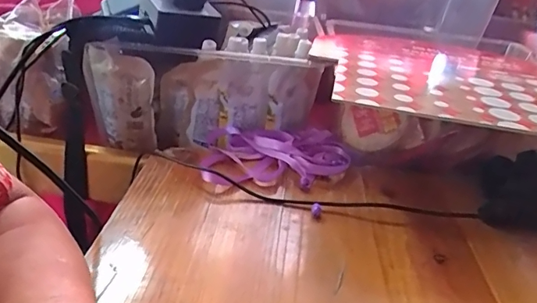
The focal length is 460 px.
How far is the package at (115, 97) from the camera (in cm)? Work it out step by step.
Edge pixels: (111, 43), (115, 147)
True size ≈ 12.5 cm
Size in pixels = √((115 - 111)² + (147 - 43)²) = 104 px
Depth = focal length · true size / size in pixels = 460 · 12.5 / 104 = 55.3 cm
